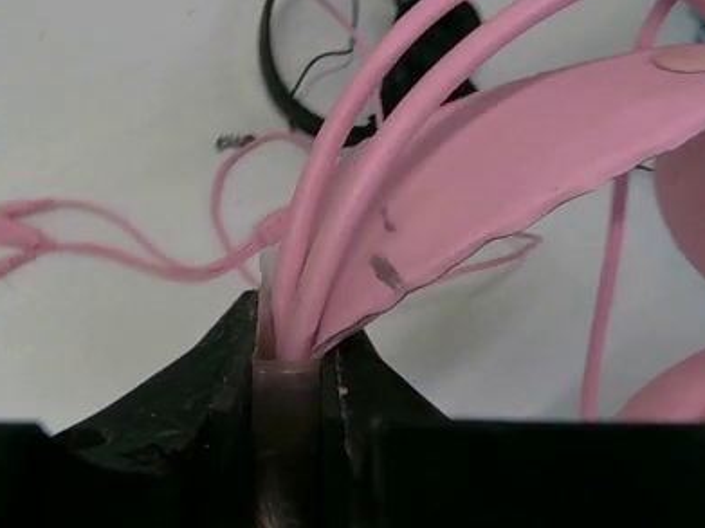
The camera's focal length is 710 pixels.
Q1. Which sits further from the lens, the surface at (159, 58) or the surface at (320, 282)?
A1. the surface at (159, 58)

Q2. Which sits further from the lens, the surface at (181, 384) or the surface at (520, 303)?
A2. the surface at (520, 303)

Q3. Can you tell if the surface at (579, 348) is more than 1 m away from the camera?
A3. no

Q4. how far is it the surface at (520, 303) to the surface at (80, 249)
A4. 0.293 m

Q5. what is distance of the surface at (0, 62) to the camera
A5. 0.467 m

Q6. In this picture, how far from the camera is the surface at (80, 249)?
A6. 0.434 m

